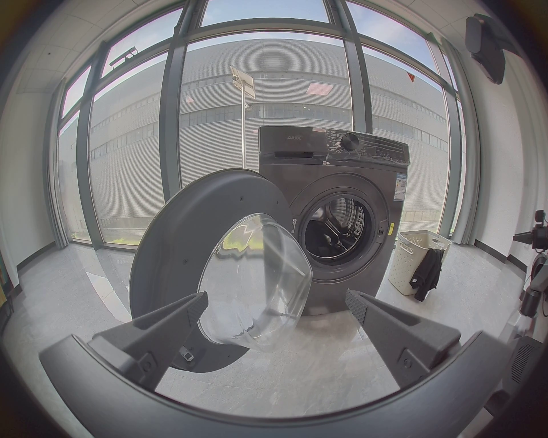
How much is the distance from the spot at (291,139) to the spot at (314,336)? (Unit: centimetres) Around 82.0 cm.
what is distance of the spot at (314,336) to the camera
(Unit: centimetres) Looks like 56.2 cm.
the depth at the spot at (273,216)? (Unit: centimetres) About 35.4 cm from the camera.
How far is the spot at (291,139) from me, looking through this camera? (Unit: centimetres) 42.8 cm.
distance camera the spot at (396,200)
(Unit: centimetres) The spot at (396,200) sits about 49.4 cm away.
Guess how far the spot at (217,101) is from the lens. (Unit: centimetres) Looks like 91.4 cm.
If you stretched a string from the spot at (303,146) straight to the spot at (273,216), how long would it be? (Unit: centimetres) Estimated: 25.1 cm.
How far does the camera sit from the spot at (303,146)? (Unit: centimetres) It's roughly 43.0 cm from the lens.
